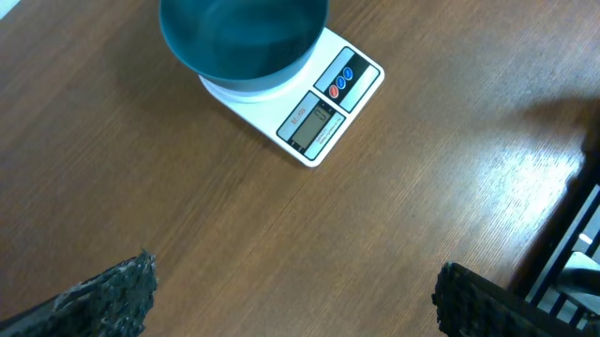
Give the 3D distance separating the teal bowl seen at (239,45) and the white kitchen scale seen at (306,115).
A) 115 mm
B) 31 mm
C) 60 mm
A)
